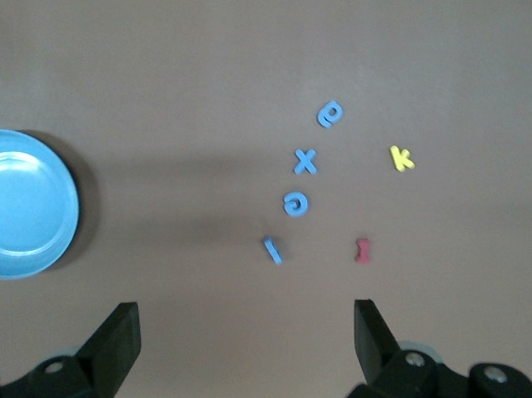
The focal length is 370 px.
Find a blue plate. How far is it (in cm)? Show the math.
Position in the image: (22, 197)
Edges: (22, 134), (22, 277)
Apparent size = 277 - 134 = 143 px
True size: about 19.2 cm
Depth = focal length * true size / apparent size = 370 * 19.2 / 143 = 49.7 cm
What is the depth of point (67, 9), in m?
0.471
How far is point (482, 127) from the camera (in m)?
0.482
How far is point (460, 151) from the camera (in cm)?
48.6
